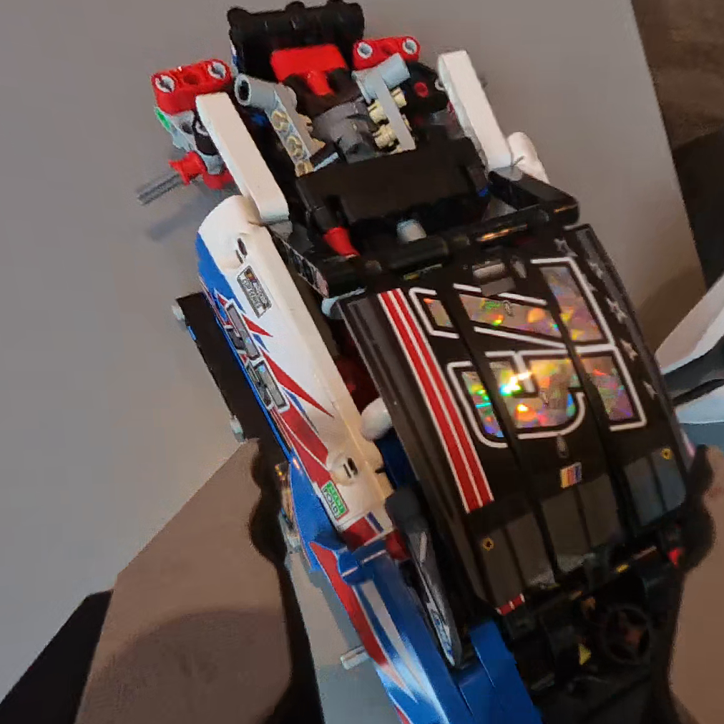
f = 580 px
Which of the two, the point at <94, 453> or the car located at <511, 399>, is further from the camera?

the point at <94, 453>

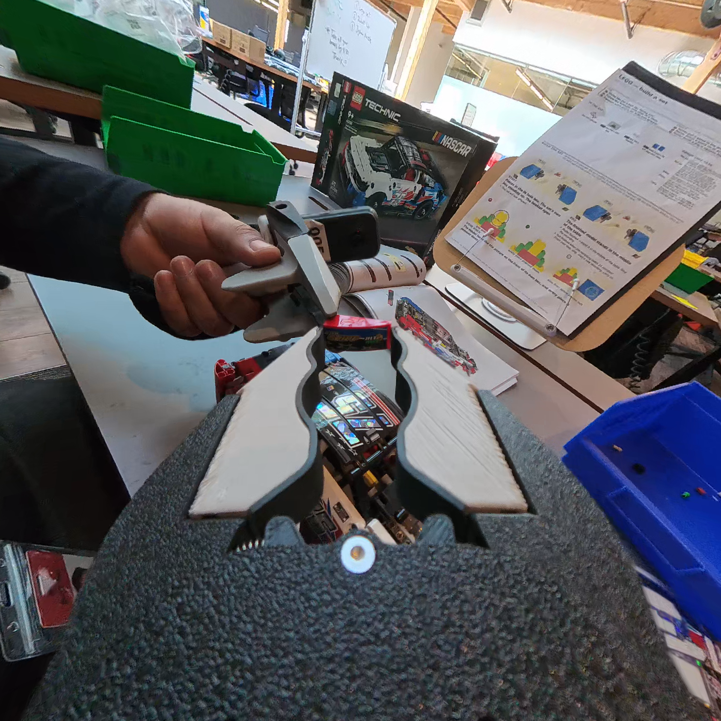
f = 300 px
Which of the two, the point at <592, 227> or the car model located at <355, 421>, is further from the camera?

the point at <592, 227>

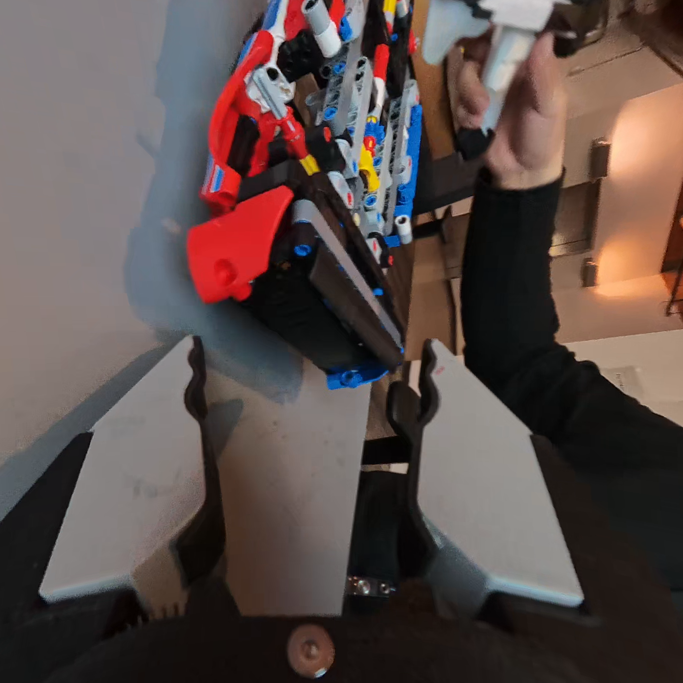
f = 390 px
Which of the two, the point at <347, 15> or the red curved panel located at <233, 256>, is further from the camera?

the point at <347, 15>

